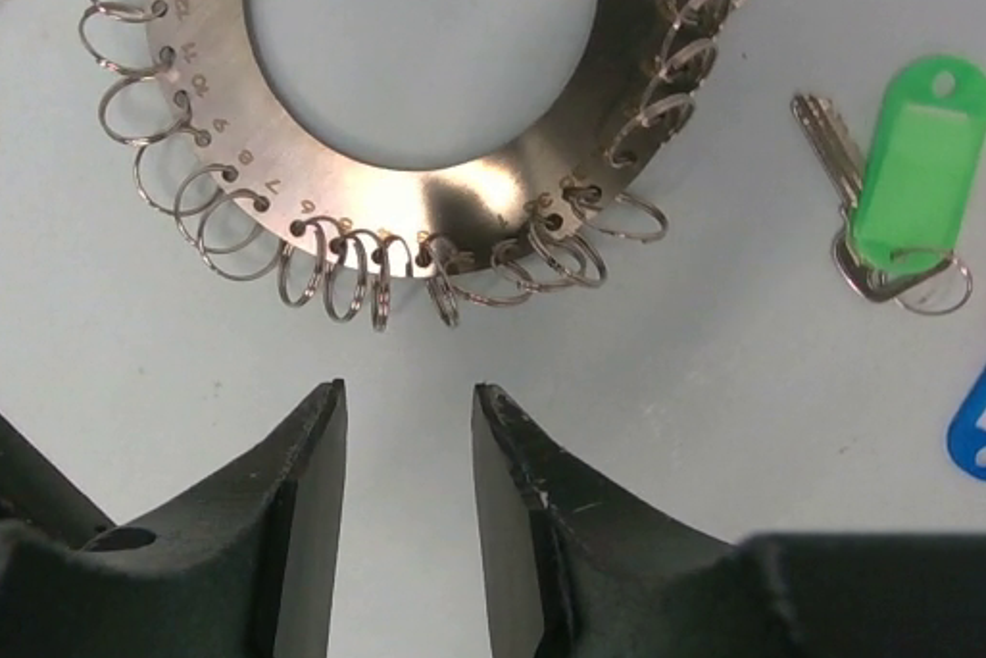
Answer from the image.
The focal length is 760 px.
Give the straight-line distance between the green-tagged key and the tool tip. Use inches. -> 5.2
